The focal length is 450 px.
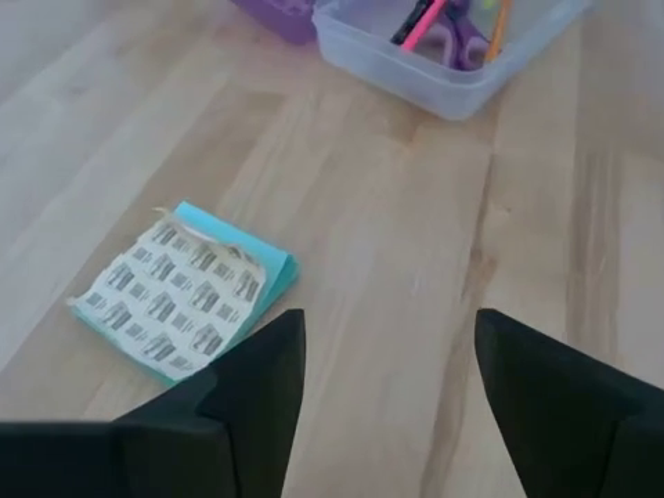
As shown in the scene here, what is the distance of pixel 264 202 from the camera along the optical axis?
0.25 metres

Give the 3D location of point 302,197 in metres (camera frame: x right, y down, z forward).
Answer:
(-0.016, -0.029, 0.253)

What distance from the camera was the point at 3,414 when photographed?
19.4 centimetres

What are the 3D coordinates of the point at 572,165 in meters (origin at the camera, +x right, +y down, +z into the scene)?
(0.139, -0.048, 0.252)

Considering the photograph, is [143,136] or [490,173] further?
[143,136]

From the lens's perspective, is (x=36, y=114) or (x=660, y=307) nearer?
(x=660, y=307)

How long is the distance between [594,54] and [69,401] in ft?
1.26

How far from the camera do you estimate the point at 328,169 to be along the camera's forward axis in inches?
10.40

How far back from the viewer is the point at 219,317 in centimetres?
20.2

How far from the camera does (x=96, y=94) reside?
12.68 inches

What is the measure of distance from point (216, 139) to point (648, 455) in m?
0.28

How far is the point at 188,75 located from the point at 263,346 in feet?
0.98

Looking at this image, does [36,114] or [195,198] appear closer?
[195,198]

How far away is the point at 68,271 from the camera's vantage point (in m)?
0.23

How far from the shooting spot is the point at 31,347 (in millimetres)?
212

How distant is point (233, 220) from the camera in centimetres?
24.7

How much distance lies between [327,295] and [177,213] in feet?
0.30

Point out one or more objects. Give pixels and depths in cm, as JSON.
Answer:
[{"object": "pack", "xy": [184, 289], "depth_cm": 21.0}, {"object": "box", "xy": [446, 50], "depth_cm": 30.4}]
